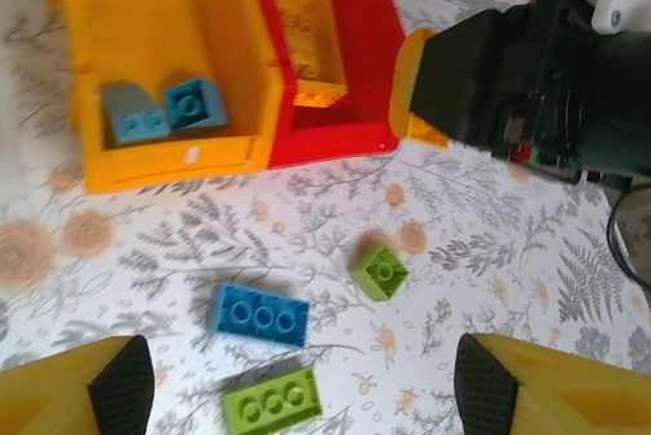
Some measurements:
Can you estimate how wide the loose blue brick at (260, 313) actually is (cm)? 3.1 centimeters
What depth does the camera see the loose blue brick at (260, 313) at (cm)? 33.2 centimeters
